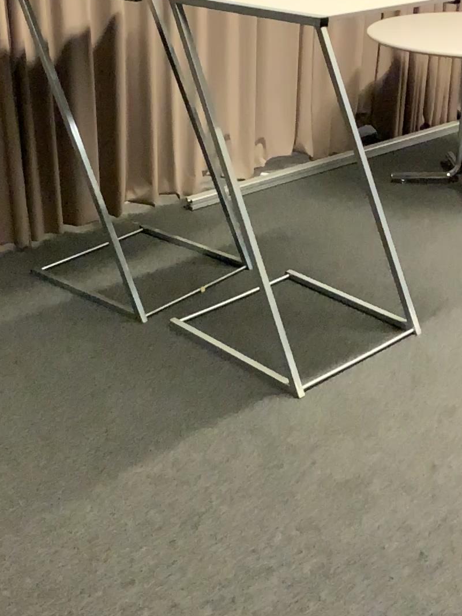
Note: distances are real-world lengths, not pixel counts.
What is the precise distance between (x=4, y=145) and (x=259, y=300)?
1.17 meters

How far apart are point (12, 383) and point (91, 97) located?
1.37m

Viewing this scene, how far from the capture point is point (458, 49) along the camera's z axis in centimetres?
362

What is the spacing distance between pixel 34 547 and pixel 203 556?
384 millimetres

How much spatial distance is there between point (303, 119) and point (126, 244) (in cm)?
131

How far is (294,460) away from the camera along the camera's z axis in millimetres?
2457

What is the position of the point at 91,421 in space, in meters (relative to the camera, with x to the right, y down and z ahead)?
(-0.39, 0.32, 2.60)

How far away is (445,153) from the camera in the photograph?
190 inches

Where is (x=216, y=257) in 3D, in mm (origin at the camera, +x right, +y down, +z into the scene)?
(-56, -196, 3573)

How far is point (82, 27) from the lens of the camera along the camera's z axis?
3.52 meters

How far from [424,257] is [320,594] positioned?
6.09 feet

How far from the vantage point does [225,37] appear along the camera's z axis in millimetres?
4093

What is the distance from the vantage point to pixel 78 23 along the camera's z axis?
11.5ft

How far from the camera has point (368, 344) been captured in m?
2.99

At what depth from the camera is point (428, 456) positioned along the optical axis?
2479mm

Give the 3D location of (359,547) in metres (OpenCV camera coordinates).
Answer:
(0.29, 0.54, 2.17)

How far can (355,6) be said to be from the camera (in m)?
2.47
